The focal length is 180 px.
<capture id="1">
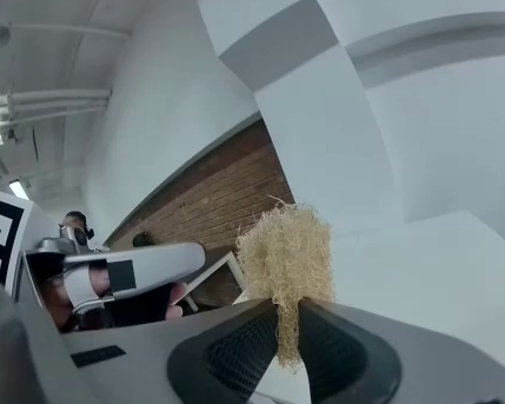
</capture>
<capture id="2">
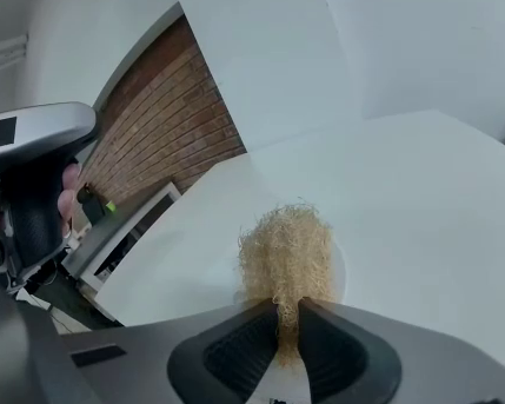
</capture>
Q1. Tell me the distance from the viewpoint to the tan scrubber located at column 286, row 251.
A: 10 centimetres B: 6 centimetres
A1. A

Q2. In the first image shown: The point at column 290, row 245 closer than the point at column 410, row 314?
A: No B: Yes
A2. B

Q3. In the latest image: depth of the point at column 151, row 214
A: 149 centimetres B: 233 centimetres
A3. A

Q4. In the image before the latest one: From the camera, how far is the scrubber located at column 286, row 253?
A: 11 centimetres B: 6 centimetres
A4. A

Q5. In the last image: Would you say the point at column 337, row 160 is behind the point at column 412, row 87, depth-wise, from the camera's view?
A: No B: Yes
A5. A

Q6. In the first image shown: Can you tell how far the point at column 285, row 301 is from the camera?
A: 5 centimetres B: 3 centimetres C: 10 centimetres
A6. C

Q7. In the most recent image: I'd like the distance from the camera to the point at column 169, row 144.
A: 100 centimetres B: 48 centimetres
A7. A

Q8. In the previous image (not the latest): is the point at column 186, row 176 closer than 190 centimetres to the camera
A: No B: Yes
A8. B

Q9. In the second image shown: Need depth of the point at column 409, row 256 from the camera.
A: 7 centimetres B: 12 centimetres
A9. B

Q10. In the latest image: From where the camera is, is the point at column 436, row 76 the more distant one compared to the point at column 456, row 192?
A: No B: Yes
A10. B

